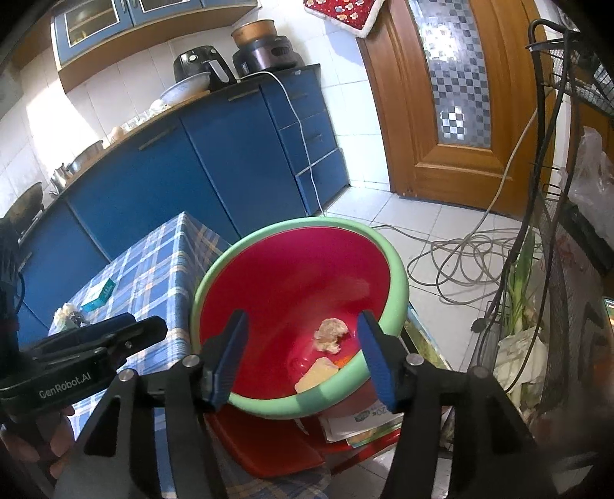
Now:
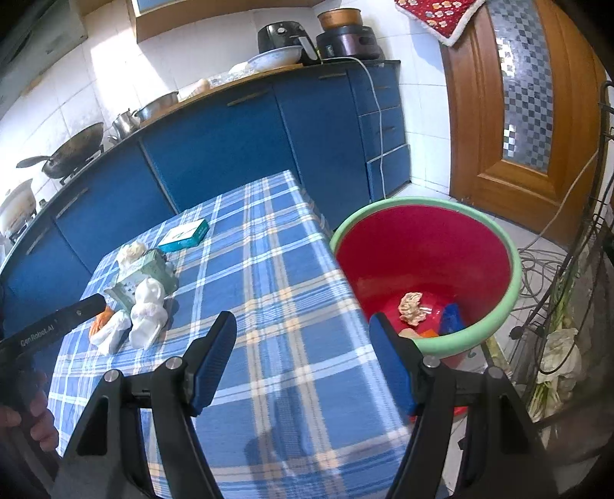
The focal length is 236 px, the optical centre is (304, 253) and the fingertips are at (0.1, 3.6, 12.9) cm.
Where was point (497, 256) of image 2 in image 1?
[377, 264]
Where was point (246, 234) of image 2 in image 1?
[133, 291]
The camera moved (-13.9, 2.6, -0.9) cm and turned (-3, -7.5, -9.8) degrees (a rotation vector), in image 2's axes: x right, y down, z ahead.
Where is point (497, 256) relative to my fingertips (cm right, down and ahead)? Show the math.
Same point in image 1: (377, 264)
Lens distortion: too large to triangulate
Estimated depth ≈ 22.9 cm
Right of the camera ≈ 24.8 cm
Down from the camera ≈ 0.4 cm
From the fingertips = (right, down, depth) - fingertips = (24.8, 0.4, 22.9) - (0.1, 3.6, 12.9) = (24.7, -3.2, 10.0) cm
Between the fingers? no
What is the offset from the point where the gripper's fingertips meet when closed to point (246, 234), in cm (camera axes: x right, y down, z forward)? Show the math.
Same point in image 1: (133, 291)
Lens distortion: too large to triangulate
Estimated depth ≈ 32.0 cm
Right of the camera ≈ -8.0 cm
Down from the camera ≈ -2.7 cm
From the fingertips = (right, down, depth) - fingertips = (-8.0, -2.7, 32.0) - (0.1, 3.6, 12.9) = (-8.1, -6.3, 19.1) cm
Between the fingers? no
